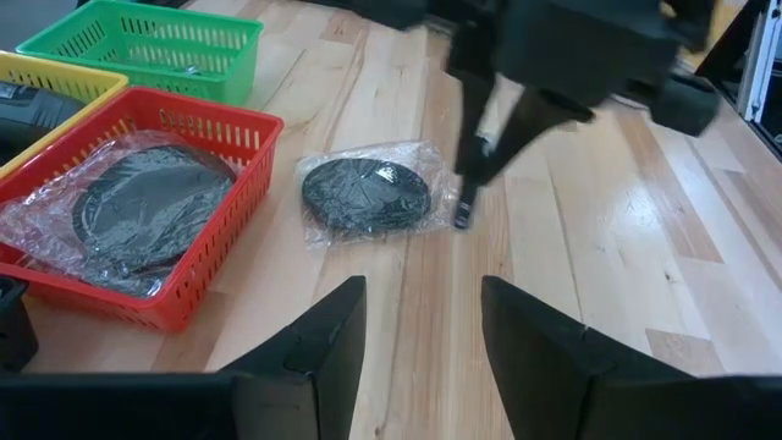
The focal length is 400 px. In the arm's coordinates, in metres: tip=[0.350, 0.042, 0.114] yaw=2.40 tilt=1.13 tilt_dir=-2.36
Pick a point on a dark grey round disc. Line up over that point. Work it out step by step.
Dark grey round disc: at (364, 194)
Spot straight below the gripper: (388, 436)
Offset right in the picture ≈ -0.021 m
Offset up in the picture ≈ 0.161 m
Picture right, in the arm's axes = (cos(yaw), sin(yaw)) = (cos(2.40), sin(2.40)) = (-0.737, 0.675)
Picture up, in the arm's axes = (-sin(yaw), cos(yaw)) = (-0.675, -0.737)
Move = offset right · picture right + offset up · picture up = -0.021 · (-0.737, 0.675) + 0.161 · (-0.675, -0.737) = (-0.093, -0.133) m
Target = tip + move = (0.350, 0.042) + (-0.093, -0.133) = (0.257, -0.091) m
Distance to move = √((-0.093)² + (-0.133)²) = 0.162 m
Lined up already (within 0.02 m)? 0.162 ≥ 0.02, so no
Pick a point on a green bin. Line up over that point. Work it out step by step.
Green bin: at (183, 53)
Spot straight below the gripper: (388, 436)
Offset right in the picture ≈ -0.209 m
Offset up in the picture ≈ 0.324 m
Picture right, in the arm's axes = (cos(yaw), sin(yaw)) = (cos(2.40), sin(2.40)) = (-0.737, 0.675)
Picture up, in the arm's axes = (-sin(yaw), cos(yaw)) = (-0.675, -0.737)
Move = offset right · picture right + offset up · picture up = -0.209 · (-0.737, 0.675) + 0.324 · (-0.675, -0.737) = (-0.065, -0.380) m
Target = tip + move = (0.350, 0.042) + (-0.065, -0.380) = (0.285, -0.338) m
Distance to move = √((-0.065)² + (-0.380)²) = 0.386 m
Lined up already (within 0.02 m)? 0.386 ≥ 0.02, so no
